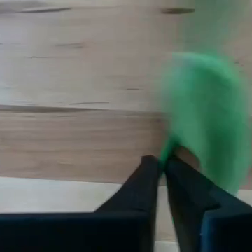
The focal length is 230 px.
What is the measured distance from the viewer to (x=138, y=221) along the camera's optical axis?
0.114ft

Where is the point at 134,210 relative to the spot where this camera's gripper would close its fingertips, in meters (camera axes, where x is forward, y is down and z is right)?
(-0.049, 0.004, -0.017)

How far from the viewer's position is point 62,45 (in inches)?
2.92

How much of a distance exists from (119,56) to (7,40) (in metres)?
0.036

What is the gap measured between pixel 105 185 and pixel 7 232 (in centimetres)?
7.3

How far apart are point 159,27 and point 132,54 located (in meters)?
0.012

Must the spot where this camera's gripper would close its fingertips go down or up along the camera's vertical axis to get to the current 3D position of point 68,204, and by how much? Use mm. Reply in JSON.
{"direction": "down", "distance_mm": 21}

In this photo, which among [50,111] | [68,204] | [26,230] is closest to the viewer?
[26,230]

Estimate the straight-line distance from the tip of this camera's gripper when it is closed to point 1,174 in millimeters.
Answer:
77

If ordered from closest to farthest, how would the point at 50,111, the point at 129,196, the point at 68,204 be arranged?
1. the point at 129,196
2. the point at 50,111
3. the point at 68,204

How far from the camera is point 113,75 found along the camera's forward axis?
0.078 m

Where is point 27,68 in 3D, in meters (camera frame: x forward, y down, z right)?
(0.080, -0.020, -0.034)

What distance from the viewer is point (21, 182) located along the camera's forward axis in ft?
0.366

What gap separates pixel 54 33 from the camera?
0.072 metres

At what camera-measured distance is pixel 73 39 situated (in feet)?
0.238

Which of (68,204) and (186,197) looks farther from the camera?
(68,204)

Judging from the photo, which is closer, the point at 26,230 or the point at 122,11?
the point at 26,230

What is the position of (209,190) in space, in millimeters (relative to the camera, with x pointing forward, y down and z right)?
(69, 20, 26)

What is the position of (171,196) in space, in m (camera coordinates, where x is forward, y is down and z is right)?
(0.090, 0.028, 0.019)

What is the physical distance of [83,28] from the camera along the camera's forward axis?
7.1 centimetres

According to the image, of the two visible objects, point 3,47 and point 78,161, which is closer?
point 3,47

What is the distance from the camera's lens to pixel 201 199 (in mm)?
64

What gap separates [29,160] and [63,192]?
0.89 inches

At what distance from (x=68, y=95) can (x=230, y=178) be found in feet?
0.254

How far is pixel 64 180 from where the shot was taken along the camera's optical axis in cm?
10.8

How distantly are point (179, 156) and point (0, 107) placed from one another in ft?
0.246
